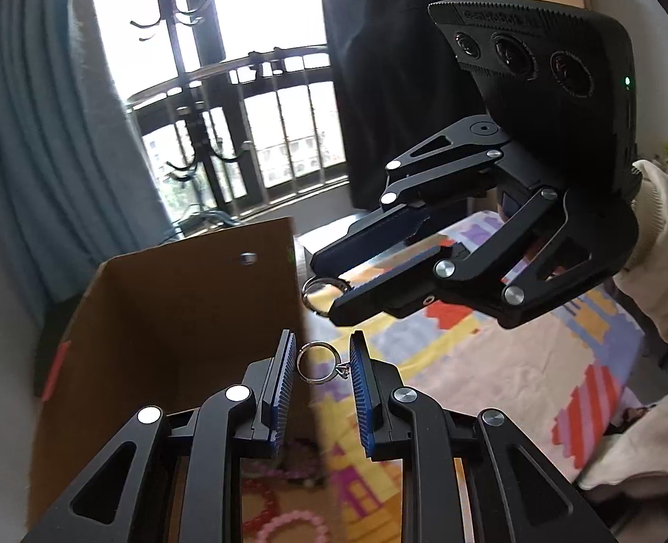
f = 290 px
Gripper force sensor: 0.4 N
### What distance is there between pixel x=368, y=191 and the colourful patterned cloth at x=489, y=371?
86.6 centimeters

### Does the open cardboard box at x=192, y=305 sit beyond the 50 centimeters mark from the camera? (yes/no)
No

### what's the real distance pixel x=108, y=213 to the open cardboard box at x=192, y=305
58.3 centimeters

### Could you estimate how far the colourful patterned cloth at x=489, y=371 is from the camera?
34.5 centimeters

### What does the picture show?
It shows two black grippers holding rings near an open cardboard box and a colourful cloth in a room with a window.

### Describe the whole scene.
Two black grippers each hold a silver-coloured ring, one in the foreground and one reaching in from the right. An open cardboard box with beaded bracelets in it stands on the left, next to a colourful patterned cloth. Behind them are a window with a metal railing, curtains and a dark coat stand.

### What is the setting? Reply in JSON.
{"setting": "indoor room by a window", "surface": "colourful patterned cloth"}

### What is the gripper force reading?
The gripper force sensor reads 0.4 N.

